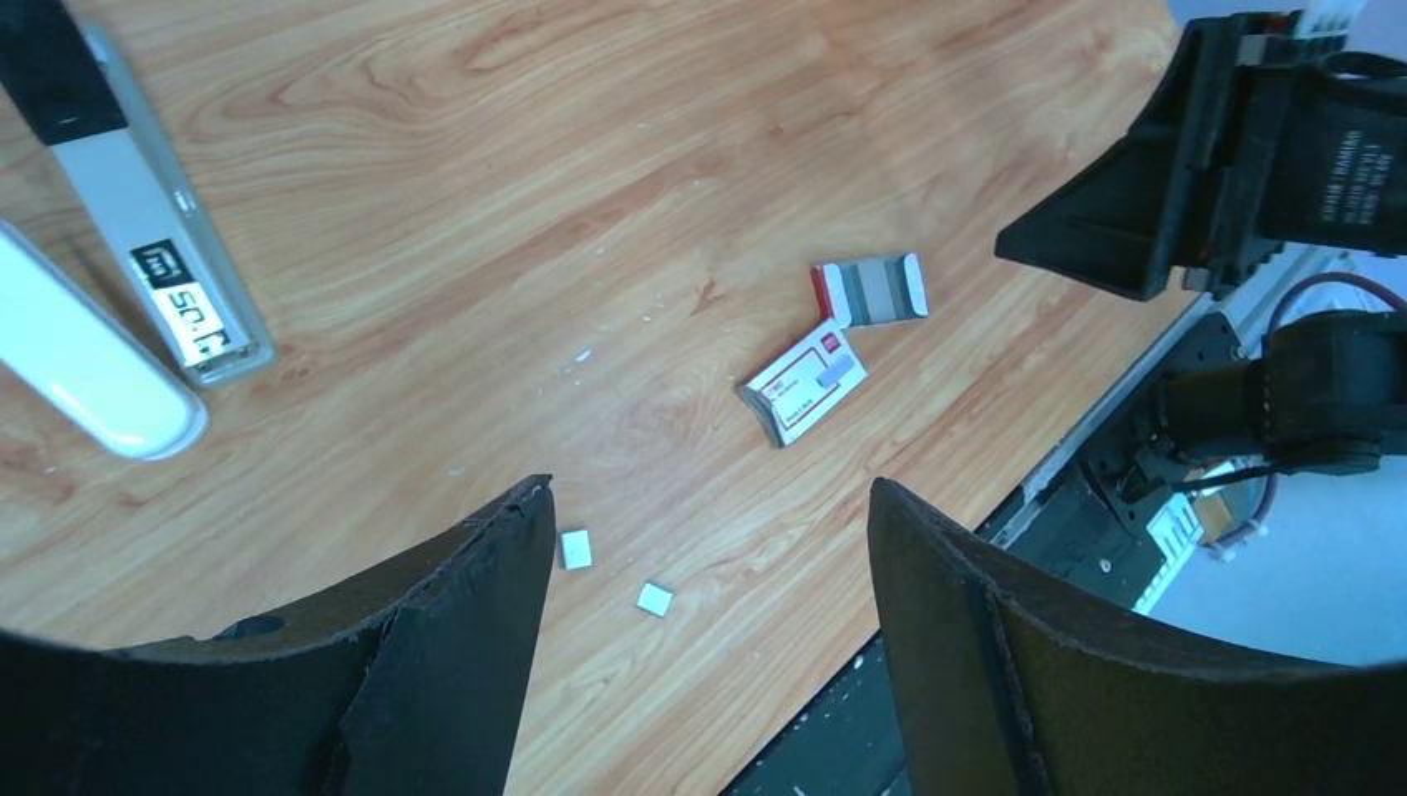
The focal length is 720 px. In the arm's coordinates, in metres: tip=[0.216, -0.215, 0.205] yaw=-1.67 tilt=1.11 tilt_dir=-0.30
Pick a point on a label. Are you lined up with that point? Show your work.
Label: at (178, 294)
Where the gripper would land if lowered straight down: (547, 513)
Offset right in the picture ≈ -0.141 m
Offset up in the picture ≈ 0.071 m
Picture right, in the arm's axes = (cos(yaw), sin(yaw)) = (cos(-1.67), sin(-1.67)) = (-0.099, -0.995)
Picture up, in the arm's axes = (-sin(yaw), cos(yaw)) = (0.995, -0.099)
Move = offset right · picture right + offset up · picture up = -0.141 · (-0.099, -0.995) + 0.071 · (0.995, -0.099) = (0.085, 0.133) m
Goal = tip + move = (0.216, -0.215) + (0.085, 0.133) = (0.301, -0.082) m
Distance to move = √(0.085² + 0.133²) = 0.158 m
Lined up (within 0.02 m)? 0.158 ≥ 0.02, so no
